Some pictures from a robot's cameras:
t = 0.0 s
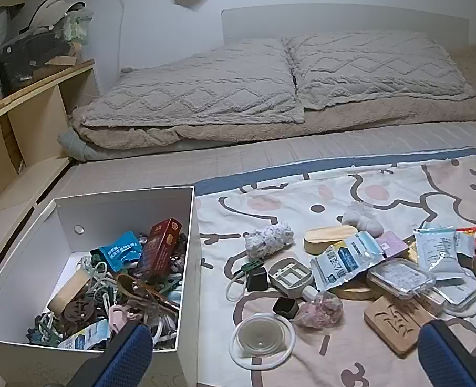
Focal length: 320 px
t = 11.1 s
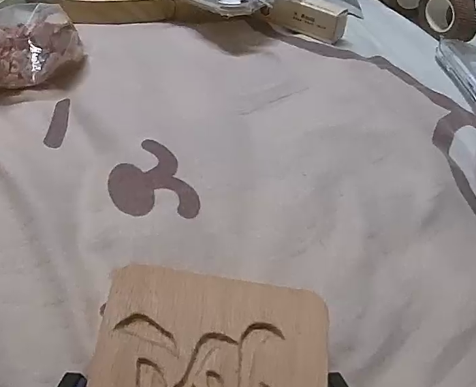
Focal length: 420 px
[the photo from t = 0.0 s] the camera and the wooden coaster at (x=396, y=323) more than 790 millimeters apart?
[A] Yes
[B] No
B
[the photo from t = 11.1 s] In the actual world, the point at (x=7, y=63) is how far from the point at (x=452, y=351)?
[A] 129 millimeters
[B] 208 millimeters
B
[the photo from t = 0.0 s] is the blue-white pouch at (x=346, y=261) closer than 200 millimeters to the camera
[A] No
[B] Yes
A
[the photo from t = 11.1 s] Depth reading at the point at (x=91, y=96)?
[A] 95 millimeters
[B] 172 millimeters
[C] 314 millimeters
B
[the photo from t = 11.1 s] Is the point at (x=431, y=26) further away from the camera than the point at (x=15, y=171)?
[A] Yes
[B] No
A
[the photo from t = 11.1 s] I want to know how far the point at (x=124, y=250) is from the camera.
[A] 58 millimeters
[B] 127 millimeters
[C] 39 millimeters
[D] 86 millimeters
B
